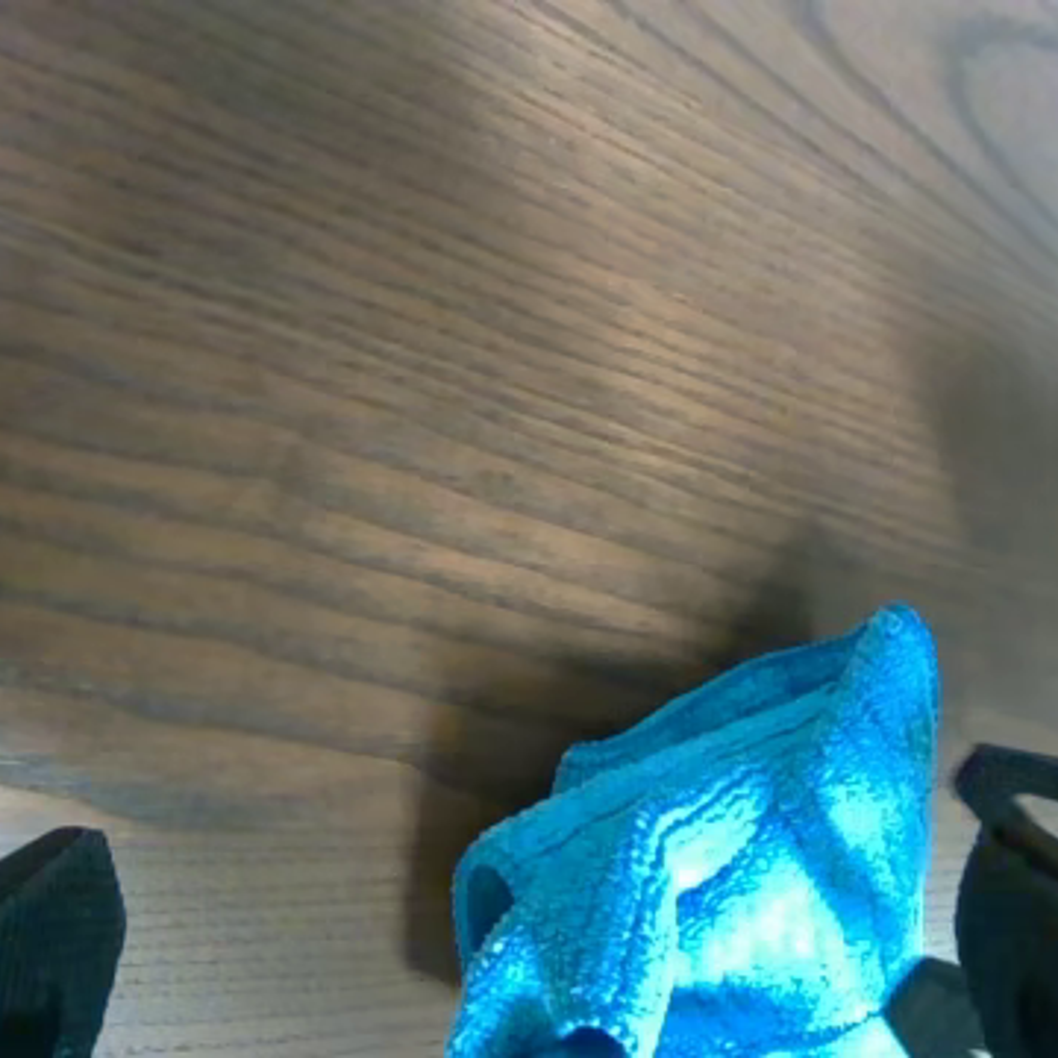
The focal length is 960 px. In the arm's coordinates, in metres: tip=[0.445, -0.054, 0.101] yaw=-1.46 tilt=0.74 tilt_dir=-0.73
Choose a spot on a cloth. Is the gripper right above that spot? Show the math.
Cloth: pixel (727, 891)
Spot straight below the gripper: (200, 704)
Error right in the image ≈ 0.088 m
Error up in the image ≈ -0.036 m
Image right, in the arm's axes = (cos(yaw), sin(yaw)) = (cos(-1.46), sin(-1.46)) = (0.111, -0.994)
Image up, in the arm's axes = (-sin(yaw), cos(yaw)) = (0.994, 0.111)
Move = error right × image right + error up × image up = 0.088 × (0.111, -0.994) + (-0.036) × (0.994, 0.111) = (-0.026, -0.091) m
Target = tip + move = (0.445, -0.054) + (-0.026, -0.091) = (0.419, -0.145) m
Distance to move = √((-0.026)² + (-0.091)²) = 0.095 m
Lined up (within 0.02 m)? 0.095 ≥ 0.02, so no
